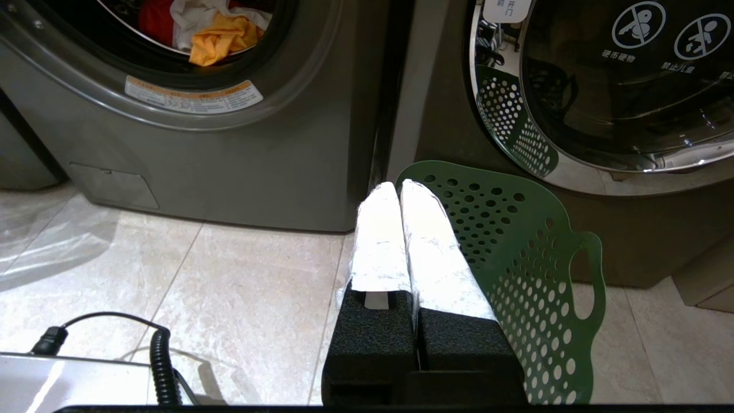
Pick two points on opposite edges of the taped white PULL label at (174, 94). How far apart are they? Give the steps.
Actual span ≈ 24.0 cm
Opposite edges: (126, 93), (262, 98)
Span in the image = sqrt((262 - 126)^2 + (98 - 93)^2) = 136 px
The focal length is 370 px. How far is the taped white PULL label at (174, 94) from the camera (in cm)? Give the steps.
Distance = focal length * actual span / span in the image = 370 * 24.0 / 136 = 65.3 cm
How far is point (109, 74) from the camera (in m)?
0.620
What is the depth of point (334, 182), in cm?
73.5
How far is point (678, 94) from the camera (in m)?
0.492
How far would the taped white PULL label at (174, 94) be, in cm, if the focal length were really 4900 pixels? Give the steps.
Distance = focal length * actual span / span in the image = 4900 * 24.0 / 136 = 864.7 cm
